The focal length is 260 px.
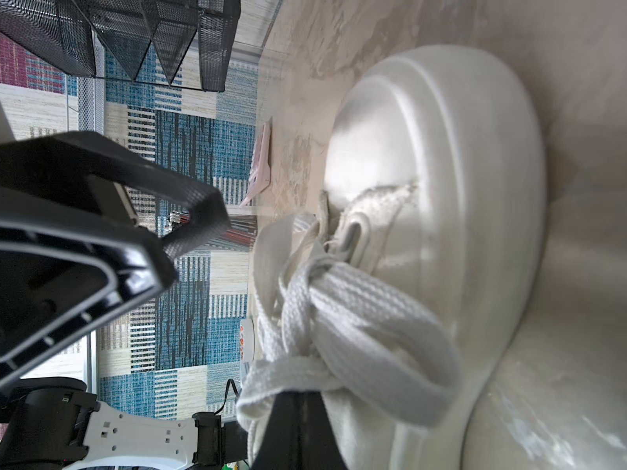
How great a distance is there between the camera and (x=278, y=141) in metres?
0.422

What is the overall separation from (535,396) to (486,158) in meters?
0.076

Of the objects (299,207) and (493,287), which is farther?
(299,207)

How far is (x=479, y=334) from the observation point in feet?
0.292

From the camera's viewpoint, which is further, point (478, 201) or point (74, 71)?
point (74, 71)

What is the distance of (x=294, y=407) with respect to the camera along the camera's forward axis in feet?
0.241

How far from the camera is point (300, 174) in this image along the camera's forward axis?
12.59 inches

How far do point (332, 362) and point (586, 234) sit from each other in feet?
0.265

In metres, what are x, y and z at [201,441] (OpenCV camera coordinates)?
(-0.200, 0.340, 0.459)

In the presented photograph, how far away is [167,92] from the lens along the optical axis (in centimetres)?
63.8

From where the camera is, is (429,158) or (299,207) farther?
(299,207)

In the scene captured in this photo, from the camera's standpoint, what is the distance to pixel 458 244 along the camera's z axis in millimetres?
79

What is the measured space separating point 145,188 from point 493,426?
0.514 ft

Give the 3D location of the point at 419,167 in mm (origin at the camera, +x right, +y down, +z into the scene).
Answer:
(31, -19, 80)

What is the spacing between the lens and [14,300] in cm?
7.9

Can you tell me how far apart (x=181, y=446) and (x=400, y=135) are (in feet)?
1.798

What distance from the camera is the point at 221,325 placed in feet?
2.611
